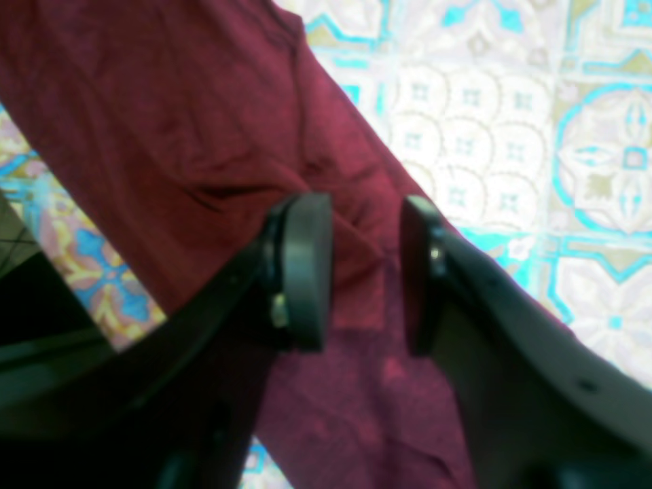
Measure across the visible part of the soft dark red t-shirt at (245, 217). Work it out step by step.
Actual size ~ 14.7 cm
Opposite edges: (150, 291), (367, 124)
Size in pixels = sqrt((367 - 150)**2 + (291 - 124)**2) = 274 px
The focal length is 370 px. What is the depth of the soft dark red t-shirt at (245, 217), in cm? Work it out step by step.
Distance = focal length * actual size / size in pixels = 370 * 14.7 / 274 = 19.9 cm
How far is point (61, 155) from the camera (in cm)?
20.4
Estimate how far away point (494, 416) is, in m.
0.071
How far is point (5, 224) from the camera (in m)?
0.877
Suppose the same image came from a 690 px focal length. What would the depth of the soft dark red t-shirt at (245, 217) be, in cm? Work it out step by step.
Distance = focal length * actual size / size in pixels = 690 * 14.7 / 274 = 37.0 cm
